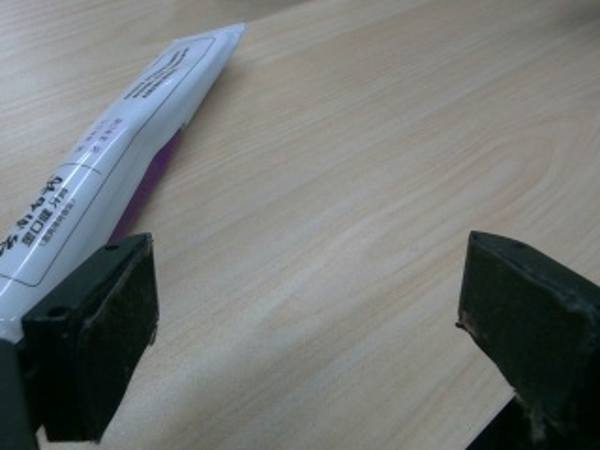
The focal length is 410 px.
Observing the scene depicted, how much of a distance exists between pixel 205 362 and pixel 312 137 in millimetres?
115

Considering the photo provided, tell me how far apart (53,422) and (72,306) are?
0.02 m

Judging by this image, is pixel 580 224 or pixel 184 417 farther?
pixel 580 224

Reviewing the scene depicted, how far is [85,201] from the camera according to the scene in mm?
129

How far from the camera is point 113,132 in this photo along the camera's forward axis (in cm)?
14.6

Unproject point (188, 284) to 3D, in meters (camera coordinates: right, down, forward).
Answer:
(-0.041, 0.021, 0.146)

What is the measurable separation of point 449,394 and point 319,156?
111mm

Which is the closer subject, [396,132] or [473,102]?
[396,132]

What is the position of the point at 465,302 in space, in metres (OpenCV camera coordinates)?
(0.038, 0.018, 0.096)

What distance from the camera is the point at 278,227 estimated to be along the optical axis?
0.17m

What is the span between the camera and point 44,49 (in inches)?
8.40

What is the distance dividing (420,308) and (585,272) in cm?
7.4

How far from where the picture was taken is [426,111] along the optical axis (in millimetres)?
218

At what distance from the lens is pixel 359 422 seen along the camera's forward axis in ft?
0.41

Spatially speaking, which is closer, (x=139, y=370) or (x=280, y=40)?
(x=139, y=370)

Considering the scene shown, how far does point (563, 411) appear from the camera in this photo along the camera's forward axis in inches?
2.70

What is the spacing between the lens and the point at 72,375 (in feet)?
0.20

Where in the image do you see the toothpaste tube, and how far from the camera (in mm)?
(81, 177), 132 mm
